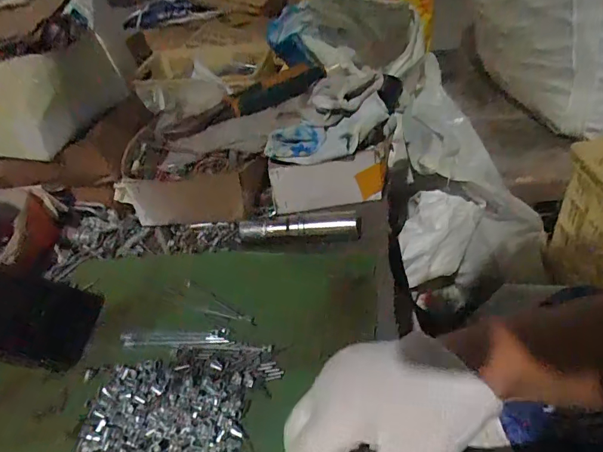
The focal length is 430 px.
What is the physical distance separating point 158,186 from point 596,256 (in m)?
0.729

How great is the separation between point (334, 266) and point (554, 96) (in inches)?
40.71

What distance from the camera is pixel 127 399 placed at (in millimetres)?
323

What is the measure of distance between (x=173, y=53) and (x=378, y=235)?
1319 millimetres

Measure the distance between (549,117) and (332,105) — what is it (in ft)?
3.300

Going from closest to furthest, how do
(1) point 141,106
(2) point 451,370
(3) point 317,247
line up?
(2) point 451,370
(3) point 317,247
(1) point 141,106

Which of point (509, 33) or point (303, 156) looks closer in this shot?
point (303, 156)

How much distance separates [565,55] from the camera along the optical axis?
1.032 metres

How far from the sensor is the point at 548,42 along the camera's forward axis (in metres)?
0.996

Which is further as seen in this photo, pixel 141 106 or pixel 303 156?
pixel 141 106

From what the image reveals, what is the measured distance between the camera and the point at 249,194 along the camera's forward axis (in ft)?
1.520

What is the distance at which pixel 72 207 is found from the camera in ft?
1.573

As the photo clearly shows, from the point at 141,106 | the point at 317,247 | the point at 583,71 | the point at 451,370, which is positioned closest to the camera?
the point at 451,370

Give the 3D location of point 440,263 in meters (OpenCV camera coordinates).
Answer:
(0.206, 0.056, 0.642)

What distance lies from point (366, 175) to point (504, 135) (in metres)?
0.988

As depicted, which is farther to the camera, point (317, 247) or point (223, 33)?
point (223, 33)

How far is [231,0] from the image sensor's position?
154.6cm

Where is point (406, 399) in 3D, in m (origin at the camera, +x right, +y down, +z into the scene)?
(0.054, 0.088, 0.221)

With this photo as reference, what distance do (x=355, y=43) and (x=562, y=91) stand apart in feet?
2.021

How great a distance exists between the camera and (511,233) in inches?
29.47

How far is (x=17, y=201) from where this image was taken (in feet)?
1.547

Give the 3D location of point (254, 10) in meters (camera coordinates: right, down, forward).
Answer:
(-0.166, -0.764, 1.534)

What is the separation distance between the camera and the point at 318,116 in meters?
0.474
